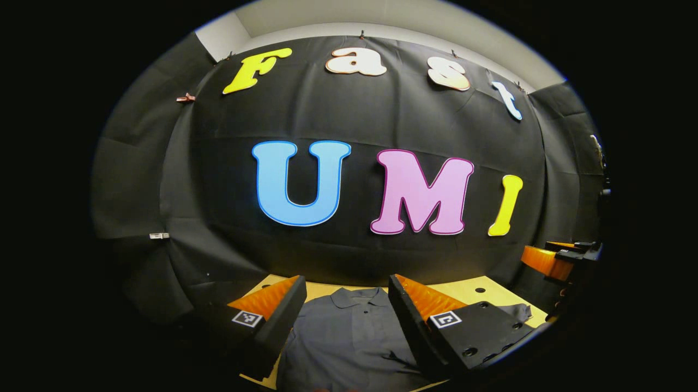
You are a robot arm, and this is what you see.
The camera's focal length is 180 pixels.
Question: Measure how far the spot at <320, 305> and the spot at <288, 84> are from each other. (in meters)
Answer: 0.937 m

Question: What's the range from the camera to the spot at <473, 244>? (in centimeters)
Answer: 54.1 cm

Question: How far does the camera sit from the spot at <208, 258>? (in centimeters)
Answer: 53.1 cm

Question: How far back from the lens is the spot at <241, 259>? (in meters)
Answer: 0.625 m

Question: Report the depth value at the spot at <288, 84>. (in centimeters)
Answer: 51.4 cm

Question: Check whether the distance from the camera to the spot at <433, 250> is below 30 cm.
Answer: nope

